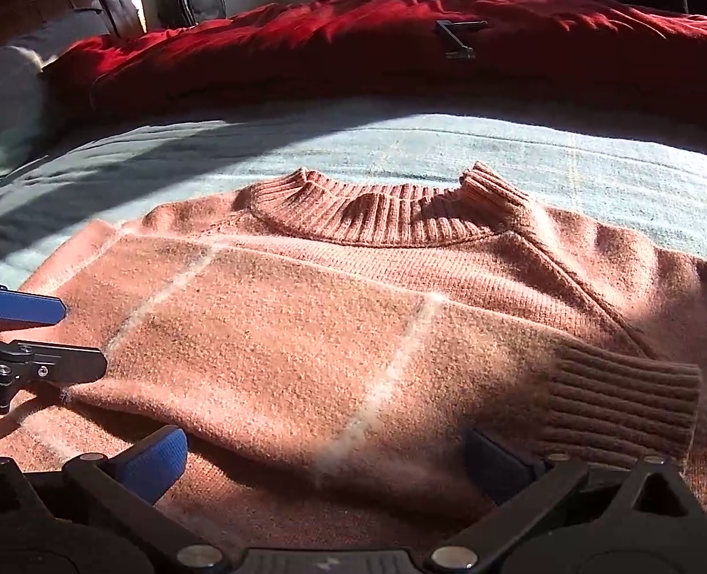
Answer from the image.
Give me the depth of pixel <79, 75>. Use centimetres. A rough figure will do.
84 cm.
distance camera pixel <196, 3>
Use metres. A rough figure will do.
1.39 m.
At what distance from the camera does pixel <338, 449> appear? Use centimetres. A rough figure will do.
14 cm.
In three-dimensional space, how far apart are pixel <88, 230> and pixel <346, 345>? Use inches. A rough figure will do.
11 in.
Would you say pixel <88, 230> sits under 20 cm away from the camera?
No.
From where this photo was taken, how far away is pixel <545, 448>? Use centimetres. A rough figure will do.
13 cm.
